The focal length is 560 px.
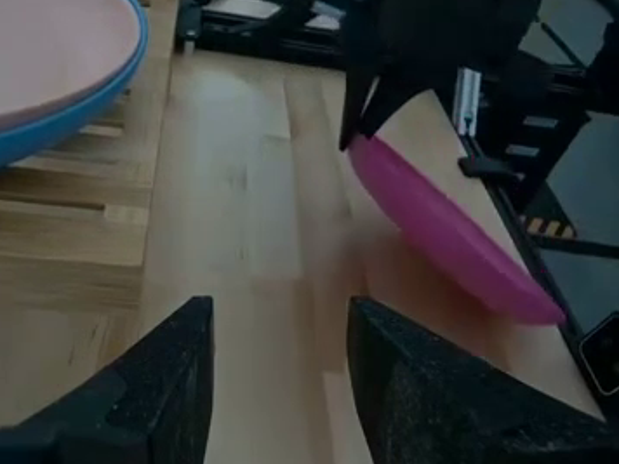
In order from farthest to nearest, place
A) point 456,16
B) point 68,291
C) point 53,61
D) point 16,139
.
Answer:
point 456,16 → point 53,61 → point 68,291 → point 16,139

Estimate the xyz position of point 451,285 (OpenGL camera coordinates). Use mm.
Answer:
(111, -43, -470)

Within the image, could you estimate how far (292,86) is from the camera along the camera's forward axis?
2.115 feet

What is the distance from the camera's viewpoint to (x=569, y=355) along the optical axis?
17.63 inches

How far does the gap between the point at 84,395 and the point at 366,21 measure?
1.029 ft

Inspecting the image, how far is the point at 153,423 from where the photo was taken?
0.059 meters

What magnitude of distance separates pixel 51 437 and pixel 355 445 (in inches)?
12.99

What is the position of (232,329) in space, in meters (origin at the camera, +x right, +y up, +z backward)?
(-0.053, -0.065, -0.376)

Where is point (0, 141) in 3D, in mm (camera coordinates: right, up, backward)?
(-85, 25, -146)

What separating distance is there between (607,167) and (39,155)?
2.837 metres

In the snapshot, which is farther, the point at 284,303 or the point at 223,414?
the point at 284,303

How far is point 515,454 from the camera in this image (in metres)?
0.059

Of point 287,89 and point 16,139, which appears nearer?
point 16,139

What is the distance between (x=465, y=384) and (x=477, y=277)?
0.309 m

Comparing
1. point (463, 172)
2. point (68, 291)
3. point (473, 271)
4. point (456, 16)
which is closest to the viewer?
point (68, 291)

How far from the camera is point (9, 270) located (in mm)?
170

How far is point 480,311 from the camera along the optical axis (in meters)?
0.456

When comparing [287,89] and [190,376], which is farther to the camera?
[287,89]

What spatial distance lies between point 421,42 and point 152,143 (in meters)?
0.168

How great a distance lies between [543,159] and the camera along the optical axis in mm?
832

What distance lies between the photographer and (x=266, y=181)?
50.5 cm

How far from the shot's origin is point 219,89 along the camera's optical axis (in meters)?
0.598

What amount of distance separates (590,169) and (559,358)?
2416mm
